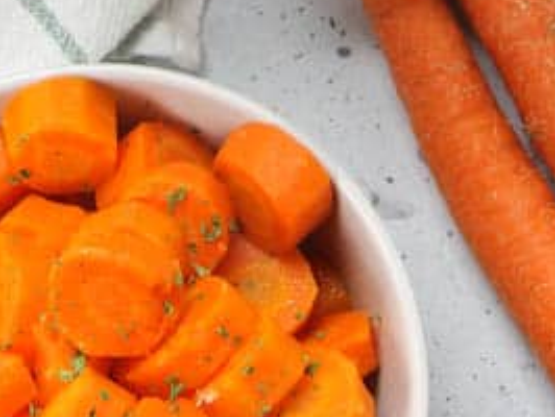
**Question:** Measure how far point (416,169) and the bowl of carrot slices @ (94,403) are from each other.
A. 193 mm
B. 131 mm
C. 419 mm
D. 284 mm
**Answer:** B

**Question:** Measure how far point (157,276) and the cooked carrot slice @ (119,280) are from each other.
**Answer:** 9 mm

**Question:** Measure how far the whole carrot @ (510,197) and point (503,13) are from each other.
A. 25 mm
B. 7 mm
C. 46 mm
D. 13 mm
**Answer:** C

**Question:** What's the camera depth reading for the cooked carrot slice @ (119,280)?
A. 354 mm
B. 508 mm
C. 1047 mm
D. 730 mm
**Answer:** D

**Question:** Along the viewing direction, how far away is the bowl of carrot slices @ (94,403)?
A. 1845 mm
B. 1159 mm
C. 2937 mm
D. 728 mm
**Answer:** D

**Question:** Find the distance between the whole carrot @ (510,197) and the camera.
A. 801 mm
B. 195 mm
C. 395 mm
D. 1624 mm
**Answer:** A

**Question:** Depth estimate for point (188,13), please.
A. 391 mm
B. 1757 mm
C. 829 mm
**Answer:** C

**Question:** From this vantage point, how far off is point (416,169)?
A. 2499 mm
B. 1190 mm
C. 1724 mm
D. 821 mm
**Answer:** D

